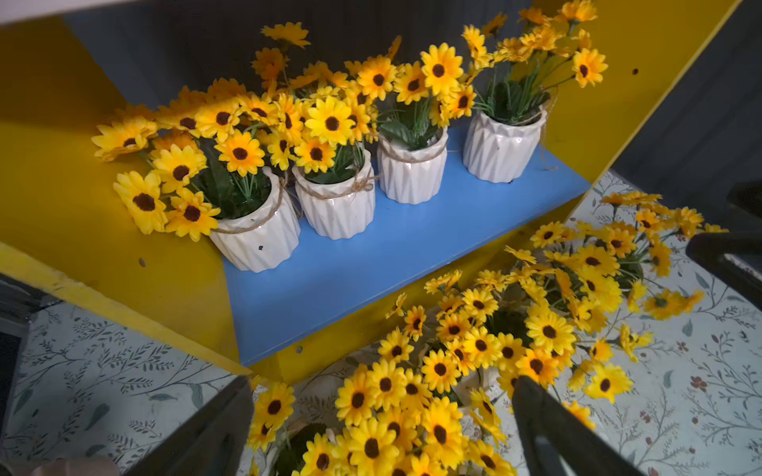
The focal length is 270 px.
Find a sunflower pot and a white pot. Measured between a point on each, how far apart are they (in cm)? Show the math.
Sunflower pot: pixel (337, 205), depth ≈ 28.7 cm
White pot: pixel (258, 248), depth ≈ 27.7 cm
Offset in the image plane ≈ 9.2 cm
Depth offset = 28.7 - 27.7 = 1.0 cm
Total distance = √(offset in the image plane² + depth offset²) = √(9.2² + 1.0²) = 9.3 cm
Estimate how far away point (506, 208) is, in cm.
35.2
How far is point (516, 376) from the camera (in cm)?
26.7
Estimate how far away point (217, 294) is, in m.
0.266
